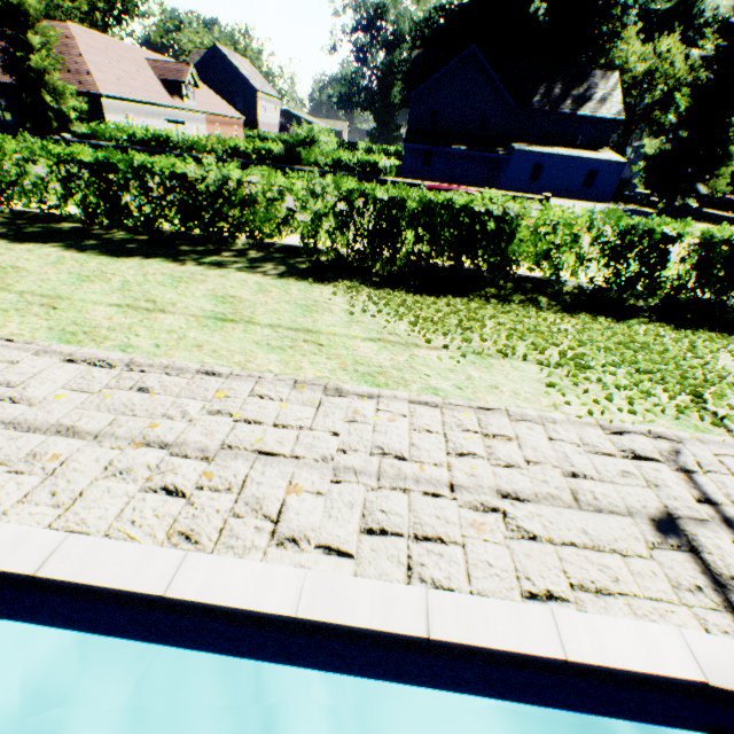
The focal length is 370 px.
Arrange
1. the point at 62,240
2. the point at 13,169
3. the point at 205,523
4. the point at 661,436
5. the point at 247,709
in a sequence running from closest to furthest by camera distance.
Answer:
the point at 205,523 → the point at 247,709 → the point at 661,436 → the point at 62,240 → the point at 13,169

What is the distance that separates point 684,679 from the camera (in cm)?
220

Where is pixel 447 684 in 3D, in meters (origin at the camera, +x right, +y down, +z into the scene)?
(0.59, 2.30, 2.67)

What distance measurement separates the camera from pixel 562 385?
5070 millimetres

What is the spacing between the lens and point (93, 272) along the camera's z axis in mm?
6832

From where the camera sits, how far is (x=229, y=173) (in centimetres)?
822

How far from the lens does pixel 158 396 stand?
13.1 ft

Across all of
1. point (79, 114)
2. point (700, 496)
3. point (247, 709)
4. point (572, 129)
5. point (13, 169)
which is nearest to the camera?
point (247, 709)

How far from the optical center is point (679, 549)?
301 centimetres

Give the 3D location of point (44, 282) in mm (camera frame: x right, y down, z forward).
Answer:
(-5464, -1427, 6211)

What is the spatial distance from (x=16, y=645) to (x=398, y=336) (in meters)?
5.24

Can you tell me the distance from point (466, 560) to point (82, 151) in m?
10.7

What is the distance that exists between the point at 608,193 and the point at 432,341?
130 ft

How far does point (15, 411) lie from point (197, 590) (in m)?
2.83

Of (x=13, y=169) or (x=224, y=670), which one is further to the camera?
(x=13, y=169)

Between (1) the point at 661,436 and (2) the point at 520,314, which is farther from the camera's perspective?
(2) the point at 520,314

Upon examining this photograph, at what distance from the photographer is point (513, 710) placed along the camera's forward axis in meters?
2.79

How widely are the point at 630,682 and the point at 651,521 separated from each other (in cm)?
135

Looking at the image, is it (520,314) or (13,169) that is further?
(13,169)

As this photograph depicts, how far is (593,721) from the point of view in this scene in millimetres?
2762

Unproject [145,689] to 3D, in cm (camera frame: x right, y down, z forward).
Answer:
(-201, 293, 333)

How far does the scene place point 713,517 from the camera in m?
3.34

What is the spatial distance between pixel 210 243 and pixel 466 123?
37.8 meters
